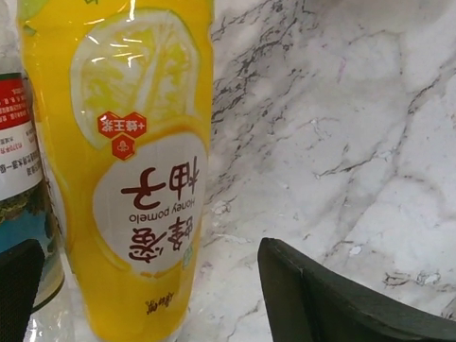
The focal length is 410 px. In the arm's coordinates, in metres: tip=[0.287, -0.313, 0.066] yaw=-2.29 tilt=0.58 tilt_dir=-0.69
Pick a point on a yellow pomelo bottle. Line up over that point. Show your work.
Yellow pomelo bottle: pixel (133, 153)
Where the gripper would land: (149, 246)
Error right in the image ≈ -0.004 m
Error up in the image ≈ 0.036 m
Image right, in the arm's axes = (cos(yaw), sin(yaw)) = (cos(-2.29), sin(-2.29)) = (-0.659, -0.752)
Image up, in the arm's axes = (-sin(yaw), cos(yaw)) = (0.752, -0.659)
Move = error right × image right + error up × image up = -0.004 × (-0.659, -0.752) + 0.036 × (0.752, -0.659) = (0.030, -0.021) m
Goal = tip + move = (0.287, -0.313) + (0.030, -0.021) = (0.317, -0.334) m
Distance to move = √(0.030² + (-0.021)²) = 0.037 m
Already lined up (within 0.02 m)? 0.037 ≥ 0.02, so no
